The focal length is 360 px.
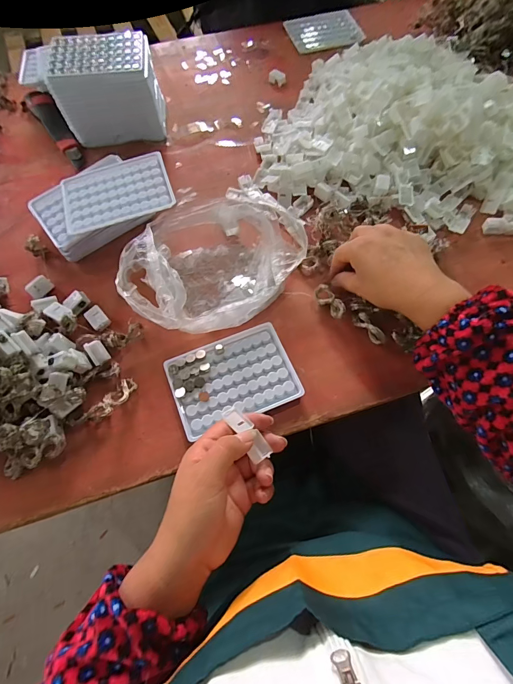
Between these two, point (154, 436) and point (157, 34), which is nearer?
point (154, 436)

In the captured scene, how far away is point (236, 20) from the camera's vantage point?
89.0cm

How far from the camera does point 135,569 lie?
0.909ft

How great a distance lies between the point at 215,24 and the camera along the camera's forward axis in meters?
0.924

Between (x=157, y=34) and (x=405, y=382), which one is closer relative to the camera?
(x=405, y=382)

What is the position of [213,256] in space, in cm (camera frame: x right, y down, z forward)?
(-5.5, -11.2, 46.7)

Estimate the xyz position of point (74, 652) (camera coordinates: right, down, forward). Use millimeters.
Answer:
(-128, 219, 253)

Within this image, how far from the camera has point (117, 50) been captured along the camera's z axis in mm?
481

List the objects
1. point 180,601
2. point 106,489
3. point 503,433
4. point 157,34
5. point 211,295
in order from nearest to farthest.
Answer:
point 180,601 < point 503,433 < point 106,489 < point 211,295 < point 157,34

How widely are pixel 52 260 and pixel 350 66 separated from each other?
0.510 m

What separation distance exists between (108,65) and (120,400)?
1.444ft

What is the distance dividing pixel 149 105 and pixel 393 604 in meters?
0.628

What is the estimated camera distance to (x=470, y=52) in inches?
23.19

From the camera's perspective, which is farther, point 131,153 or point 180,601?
point 131,153

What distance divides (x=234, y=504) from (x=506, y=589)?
0.651ft

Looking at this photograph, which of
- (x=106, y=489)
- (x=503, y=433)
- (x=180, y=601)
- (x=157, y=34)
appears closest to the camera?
(x=180, y=601)

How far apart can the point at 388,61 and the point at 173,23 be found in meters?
1.304

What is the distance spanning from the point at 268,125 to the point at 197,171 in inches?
5.20

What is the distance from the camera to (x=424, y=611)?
230 mm

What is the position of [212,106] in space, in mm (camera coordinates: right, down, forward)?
(-74, -393, 600)

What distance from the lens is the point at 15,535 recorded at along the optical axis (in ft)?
2.632

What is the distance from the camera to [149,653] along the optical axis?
0.246 m

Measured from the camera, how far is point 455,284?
1.074 ft
